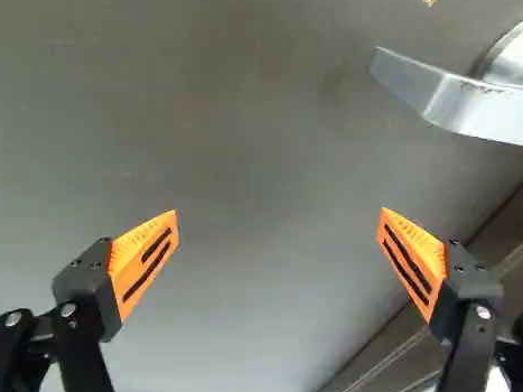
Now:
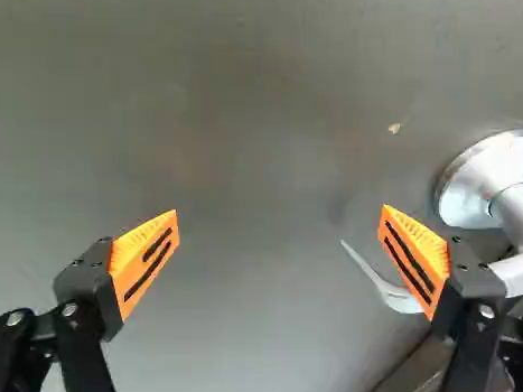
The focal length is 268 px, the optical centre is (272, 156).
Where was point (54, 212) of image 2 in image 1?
[59, 121]
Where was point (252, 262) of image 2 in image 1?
[269, 181]
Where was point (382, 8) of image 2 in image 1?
out of view
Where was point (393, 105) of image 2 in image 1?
out of view
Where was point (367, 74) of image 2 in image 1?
out of view
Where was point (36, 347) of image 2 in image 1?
on the gripper
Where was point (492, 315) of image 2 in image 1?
on the gripper
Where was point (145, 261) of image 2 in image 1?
on the gripper
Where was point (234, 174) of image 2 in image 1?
[248, 68]
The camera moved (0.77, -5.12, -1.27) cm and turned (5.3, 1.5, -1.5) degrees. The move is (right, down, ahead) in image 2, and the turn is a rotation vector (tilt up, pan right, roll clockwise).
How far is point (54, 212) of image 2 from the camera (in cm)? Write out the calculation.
Same point in image 1: (59, 121)
Lens distortion: small
Without the rotation = (59, 121) rotated by (-5.3, -1.5, 1.5) degrees = (50, 140)
Disparity in y = 140 - 212 = -72 px
Pixels from centre = 140 - 156 = -16 px
Depth = (focal length * move down - pixels from centre * move ahead) / disparity = (268 * (-5.12) - (-16) * (-1.27)) / (-72) = (-1372.16 - 20.32) / (-72) = -1392.48 / (-72) = 19.3 cm
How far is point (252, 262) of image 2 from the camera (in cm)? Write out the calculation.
Same point in image 1: (269, 181)
Lens distortion: small
Without the rotation = (269, 181) rotated by (-5.3, -1.5, 1.5) degrees = (261, 206)
Disparity in y = 206 - 262 = -56 px
Pixels from centre = 206 - 156 = 50 px
Depth = (focal length * move down - pixels from centre * move ahead) / disparity = (268 * (-5.12) - 50 * (-1.27)) / (-56) = (-1372.16 - (-63.5)) / (-56) = -1308.66 / (-56) = 23.4 cm
